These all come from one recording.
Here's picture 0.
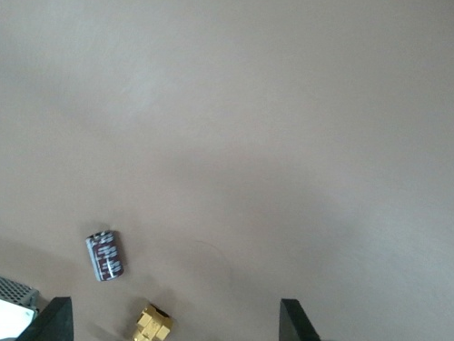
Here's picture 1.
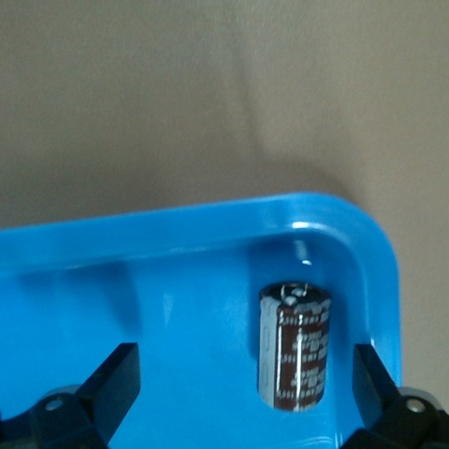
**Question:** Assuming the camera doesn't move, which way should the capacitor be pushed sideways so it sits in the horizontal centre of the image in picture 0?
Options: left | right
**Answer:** right

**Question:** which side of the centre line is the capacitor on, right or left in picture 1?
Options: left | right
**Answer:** right

